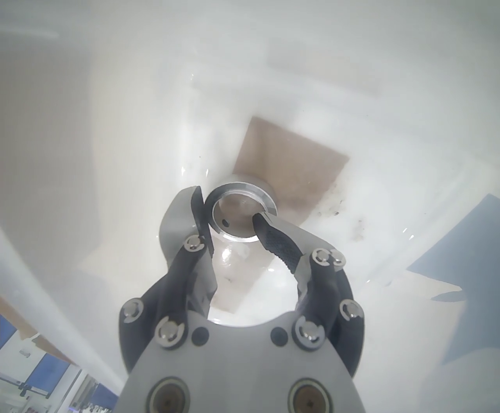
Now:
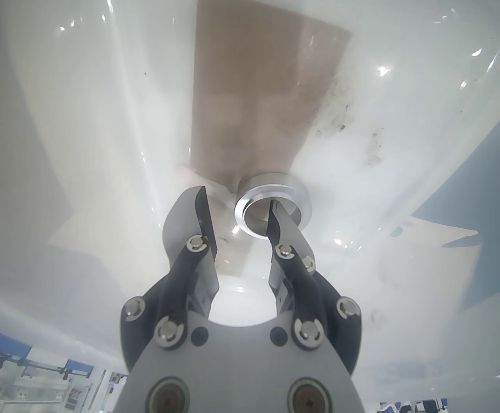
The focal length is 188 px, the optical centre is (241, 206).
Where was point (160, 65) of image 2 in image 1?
[210, 155]
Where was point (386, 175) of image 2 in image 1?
[369, 248]
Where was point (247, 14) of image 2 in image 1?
[279, 138]
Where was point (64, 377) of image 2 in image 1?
[21, 394]
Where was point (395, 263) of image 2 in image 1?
[376, 316]
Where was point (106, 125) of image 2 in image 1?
[153, 184]
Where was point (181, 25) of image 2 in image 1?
[231, 135]
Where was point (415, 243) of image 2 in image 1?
[392, 301]
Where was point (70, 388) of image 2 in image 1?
[26, 406]
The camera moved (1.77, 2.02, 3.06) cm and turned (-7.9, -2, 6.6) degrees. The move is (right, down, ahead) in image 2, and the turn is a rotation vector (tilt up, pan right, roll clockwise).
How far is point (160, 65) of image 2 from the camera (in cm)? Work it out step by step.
In image 1: (210, 155)
Lens distortion: too large to triangulate
Estimated depth ≈ 8.5 cm
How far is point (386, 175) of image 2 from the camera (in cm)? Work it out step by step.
In image 1: (369, 248)
Lens distortion: too large to triangulate
Estimated depth ≈ 11.0 cm
